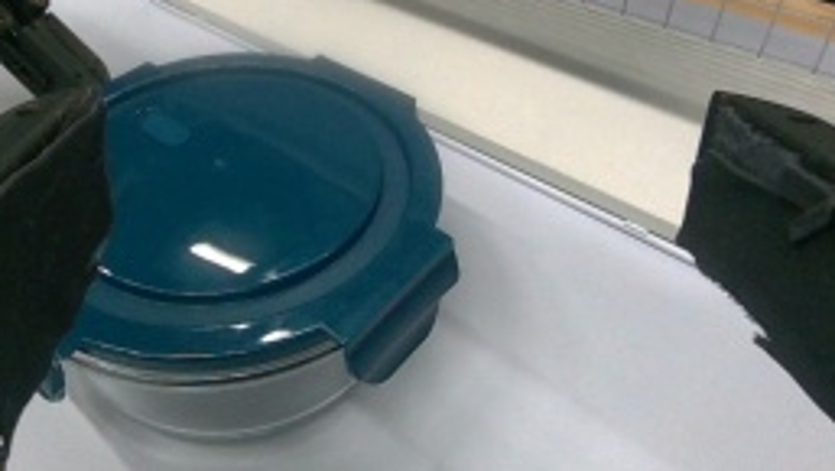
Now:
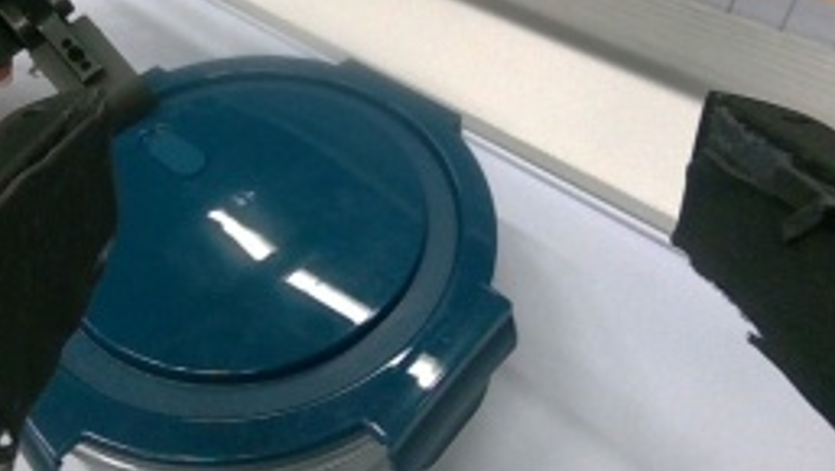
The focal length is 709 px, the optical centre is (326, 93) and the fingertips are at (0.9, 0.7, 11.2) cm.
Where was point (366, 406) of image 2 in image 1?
[325, 315]
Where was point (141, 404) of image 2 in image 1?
[129, 317]
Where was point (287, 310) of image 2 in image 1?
[258, 247]
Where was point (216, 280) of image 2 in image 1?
[198, 226]
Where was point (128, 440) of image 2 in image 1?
[119, 342]
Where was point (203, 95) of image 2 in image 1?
[189, 84]
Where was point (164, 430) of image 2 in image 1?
[149, 335]
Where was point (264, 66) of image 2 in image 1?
[245, 61]
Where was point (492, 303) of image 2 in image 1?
[436, 239]
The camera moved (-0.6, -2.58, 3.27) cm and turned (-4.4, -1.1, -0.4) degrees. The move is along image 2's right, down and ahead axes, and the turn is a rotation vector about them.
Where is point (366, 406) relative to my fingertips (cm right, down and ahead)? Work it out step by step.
Match in image 1: (325, 315)
Lens distortion: small
Without the rotation = (325, 315) rotated by (4.4, 1.1, 0.4) degrees = (337, 257)
Parallax in y = 257 - 406 = -149 px
Pixels from centre = 257 - 93 = 164 px
Depth = (focal length * move down - pixels from centre * move ahead) / parallax = (709 * (-2.58) - 164 * 3.27) / (-149) = (-1829.22 - 536.28) / (-149) = -2365.5 / (-149) = 15.9 cm
Right of the camera = (x - centre x) * depth / focal length = (366 - 326) * 15.9 / 709 = 0.9 cm
Down from the camera = (y - centre y) * depth / focal length = (406 - 93) * 15.9 / 709 = 7.0 cm
Offset = (right, down, depth) - fingertips = (0.9, 7.0, 15.9) - (0.9, 0.7, 11.2) = (0.0, 6.3, 4.7) cm
Between the fingers? no
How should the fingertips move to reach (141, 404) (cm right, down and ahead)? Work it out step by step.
Match in image 1: (129, 317)
Lens distortion: small
Without the rotation = (129, 317) rotated by (4.4, 1.1, 0.4) degrees = (146, 256)
Parallax in y = 256 - 404 = -148 px
Pixels from centre = 256 - 93 = 163 px
Depth = (focal length * move down - pixels from centre * move ahead) / parallax = (709 * (-2.58) - 163 * 3.27) / (-148) = (-1829.22 - 533.01) / (-148) = -2362.23 / (-148) = 16.0 cm
Right of the camera = (x - centre x) * depth / focal length = (141 - 326) * 16.0 / 709 = -4.2 cm
Down from the camera = (y - centre y) * depth / focal length = (404 - 93) * 16.0 / 709 = 7.0 cm
Offset = (right, down, depth) - fingertips = (-4.2, 7.0, 16.0) - (0.9, 0.7, 11.2) = (-5.1, 6.3, 4.8) cm
Between the fingers? no
